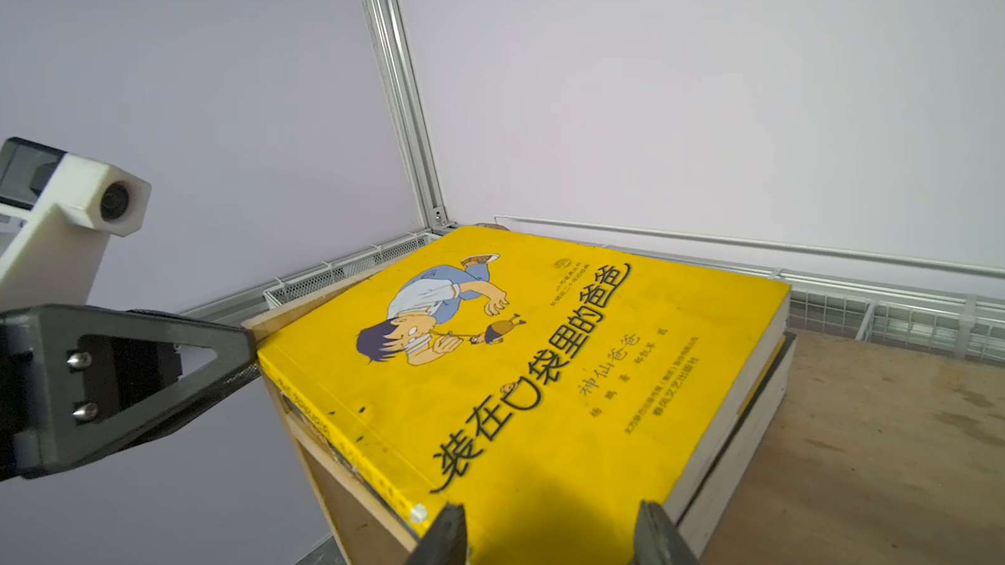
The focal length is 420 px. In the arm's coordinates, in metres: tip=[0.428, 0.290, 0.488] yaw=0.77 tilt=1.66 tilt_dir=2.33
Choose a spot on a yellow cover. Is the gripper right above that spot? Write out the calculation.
Yellow cover: at (526, 380)
Going straight down, the gripper lands at: (547, 557)
Error right in the picture ≈ -0.006 m
Error up in the picture ≈ 0.060 m
Picture right, in the arm's axes = (cos(yaw), sin(yaw)) = (cos(0.77), sin(0.77)) = (0.718, 0.696)
Picture up, in the arm's axes = (-sin(yaw), cos(yaw)) = (-0.696, 0.718)
Move = error right × picture right + error up × picture up = -0.006 × (0.718, 0.696) + 0.060 × (-0.696, 0.718) = (-0.046, 0.039) m
New position = tip + move = (0.428, 0.290) + (-0.046, 0.039) = (0.382, 0.329) m
Distance to move = √((-0.046)² + 0.039²) = 0.060 m
Lined up (within 0.02 m)? 0.060 ≥ 0.02, so no
